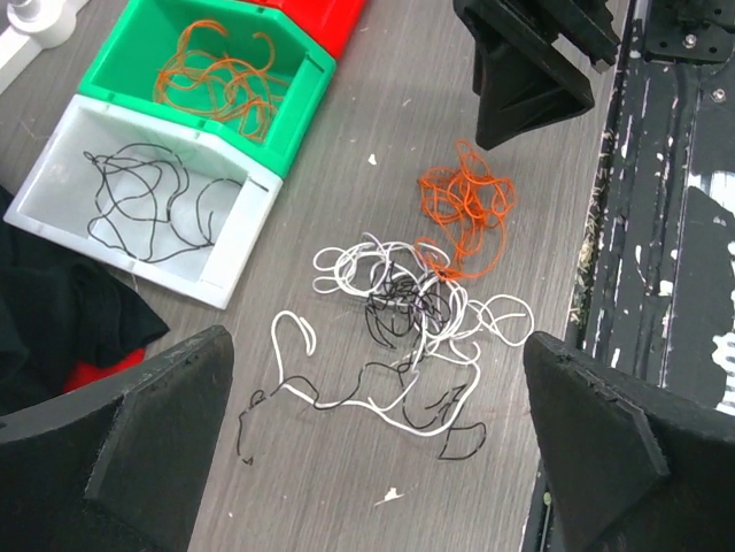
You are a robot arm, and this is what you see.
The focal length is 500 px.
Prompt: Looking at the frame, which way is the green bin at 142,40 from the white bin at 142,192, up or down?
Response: Up

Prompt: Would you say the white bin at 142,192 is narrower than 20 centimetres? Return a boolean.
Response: True

